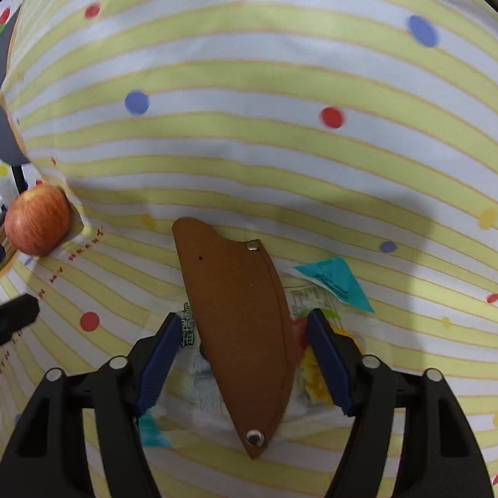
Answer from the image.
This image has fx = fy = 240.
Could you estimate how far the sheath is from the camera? 111 millimetres
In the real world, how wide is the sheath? 45 millimetres
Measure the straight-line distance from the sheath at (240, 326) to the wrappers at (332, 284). 64 millimetres
